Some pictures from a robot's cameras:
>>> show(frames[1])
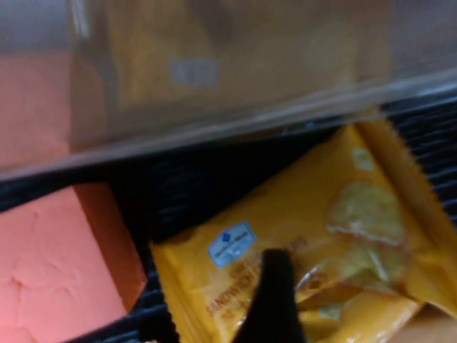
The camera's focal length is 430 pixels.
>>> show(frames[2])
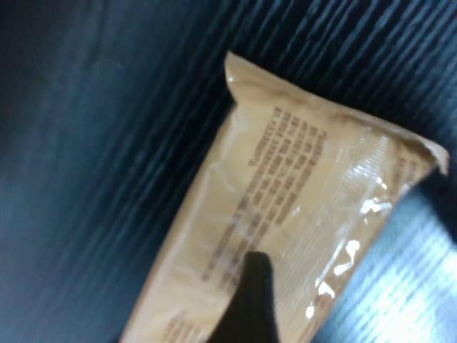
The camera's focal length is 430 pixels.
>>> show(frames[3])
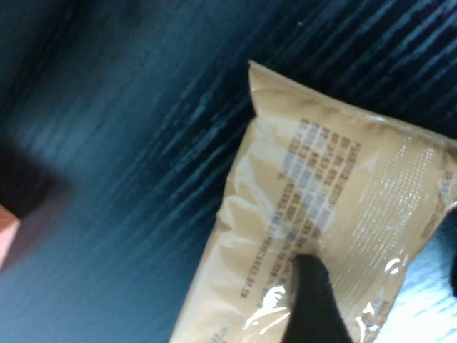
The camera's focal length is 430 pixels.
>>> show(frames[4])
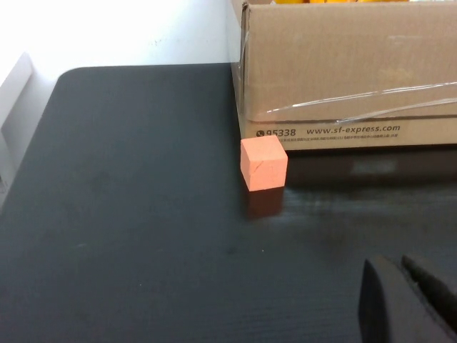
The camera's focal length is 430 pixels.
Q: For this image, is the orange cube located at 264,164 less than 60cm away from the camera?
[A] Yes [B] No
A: A
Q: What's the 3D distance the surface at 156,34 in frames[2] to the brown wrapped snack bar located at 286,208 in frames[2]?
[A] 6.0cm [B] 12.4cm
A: A
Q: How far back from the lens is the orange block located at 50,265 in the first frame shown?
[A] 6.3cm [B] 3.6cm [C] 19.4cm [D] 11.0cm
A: D
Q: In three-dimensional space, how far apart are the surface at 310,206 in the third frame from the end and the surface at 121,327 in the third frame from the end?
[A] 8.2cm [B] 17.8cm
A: A
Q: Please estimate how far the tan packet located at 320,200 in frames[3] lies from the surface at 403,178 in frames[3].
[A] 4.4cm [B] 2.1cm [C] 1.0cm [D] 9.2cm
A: B
